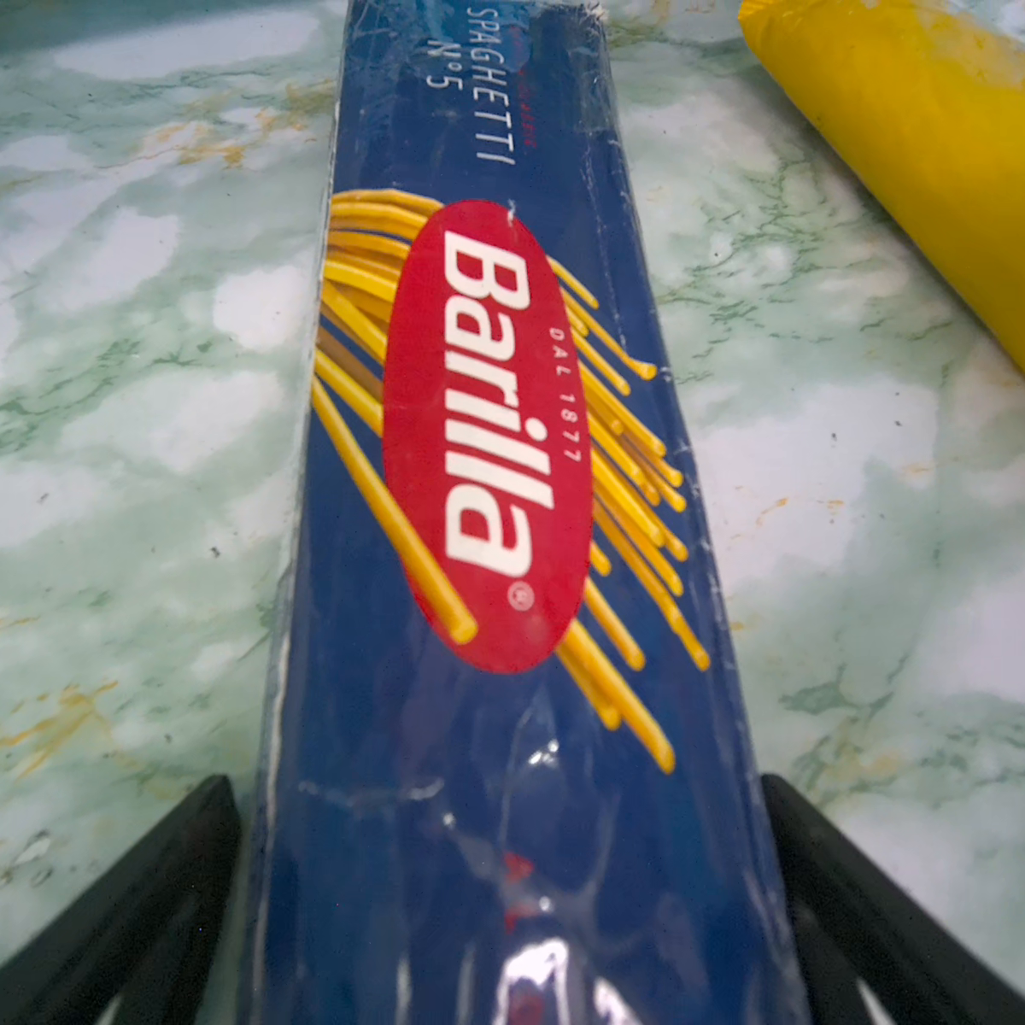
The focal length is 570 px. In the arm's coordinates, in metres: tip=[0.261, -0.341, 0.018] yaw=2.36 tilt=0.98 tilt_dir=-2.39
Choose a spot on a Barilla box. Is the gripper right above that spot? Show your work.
Barilla box: at (514, 859)
Spot straight below the gripper: (485, 807)
Offset right in the picture ≈ 0.001 m
Offset up in the picture ≈ -0.005 m
Picture right, in the arm's axes = (cos(yaw), sin(yaw)) = (cos(2.36), sin(2.36)) = (-0.710, 0.704)
Picture up, in the arm's axes = (-sin(yaw), cos(yaw)) = (-0.704, -0.710)
Move = offset right · picture right + offset up · picture up = 0.001 · (-0.710, 0.704) + (-0.005) · (-0.704, -0.710) = (0.003, 0.004) m
Goal = tip + move = (0.261, -0.341) + (0.003, 0.004) = (0.264, -0.337) m
Length of the move = √(0.003² + 0.004²) = 0.005 m
Lined up (within 0.02 m)? 0.005 < 0.02, so yes
